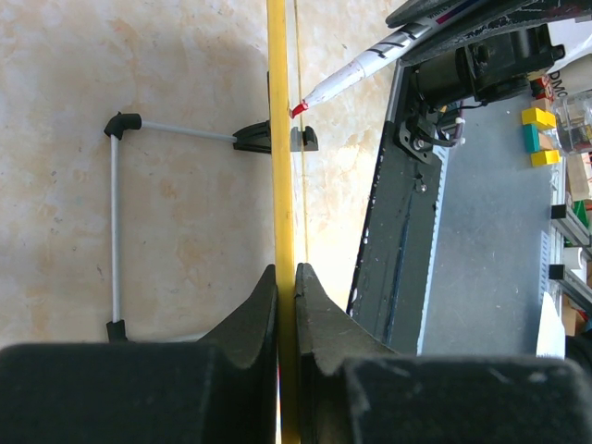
Which is closer: the spot at pixel <170, 55>, the spot at pixel <373, 306>?
1: the spot at pixel <170, 55> 2: the spot at pixel <373, 306>
Answer: 1
camera to the spot at pixel <89, 155> distance pls
1: 41.6 centimetres 2: 25.1 centimetres
Answer: 2
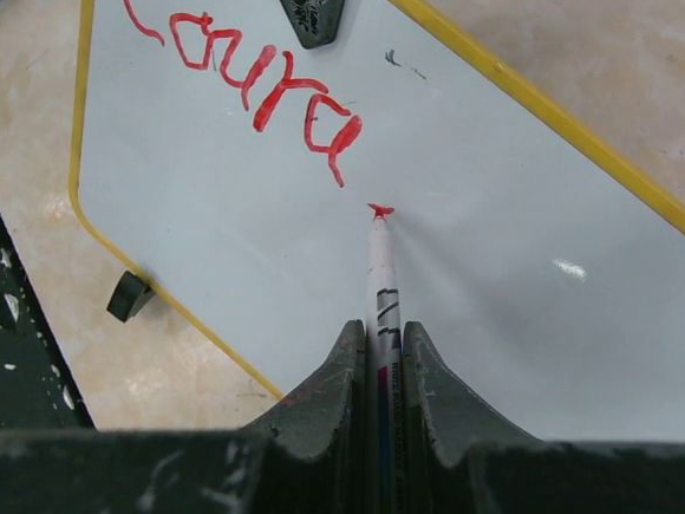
Which is closer: the spot at pixel <190, 386>, the spot at pixel <340, 59>?
1: the spot at pixel <190, 386> 2: the spot at pixel <340, 59>
Answer: 2
camera to the spot at pixel <498, 115> distance pls
1: 7.6 centimetres 2: 30.0 centimetres 3: 15.1 centimetres
Answer: 3
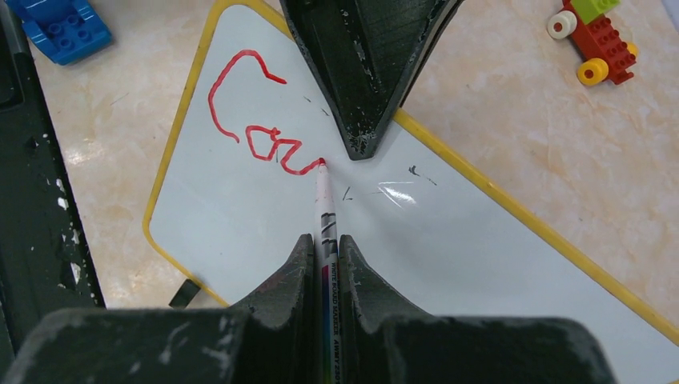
Which is closer: the spot at pixel <289, 141>, the spot at pixel <538, 127>?
1: the spot at pixel <538, 127> 2: the spot at pixel <289, 141>
Answer: 2
camera to the spot at pixel <564, 89> distance pls
1: 66.6 centimetres 2: 113.1 centimetres 3: 39.2 centimetres 4: 23.1 centimetres
Answer: 3
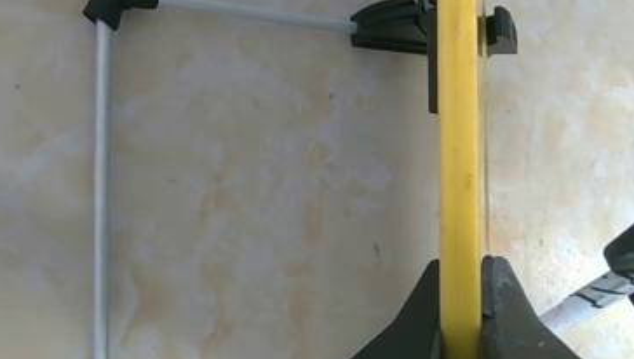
Which is closer: the spot at pixel <361, 232>, the spot at pixel <35, 297>?
1: the spot at pixel <361, 232> 2: the spot at pixel <35, 297>
Answer: 2
camera to the spot at pixel <117, 318> distance pls
1: 13.1 centimetres 2: 3.1 centimetres 3: 27.0 centimetres 4: 6.3 centimetres
Answer: 3
